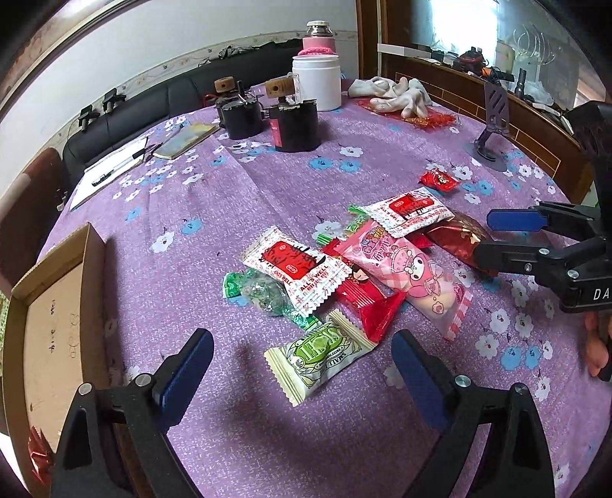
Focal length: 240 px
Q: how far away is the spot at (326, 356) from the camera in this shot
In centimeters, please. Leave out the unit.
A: 11
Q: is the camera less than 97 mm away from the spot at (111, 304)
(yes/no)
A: No.
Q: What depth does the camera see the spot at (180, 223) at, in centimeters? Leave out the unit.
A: 20
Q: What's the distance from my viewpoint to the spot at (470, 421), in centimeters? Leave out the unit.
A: 4
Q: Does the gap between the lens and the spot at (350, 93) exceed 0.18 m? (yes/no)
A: Yes.
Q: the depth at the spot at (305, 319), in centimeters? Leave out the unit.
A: 13
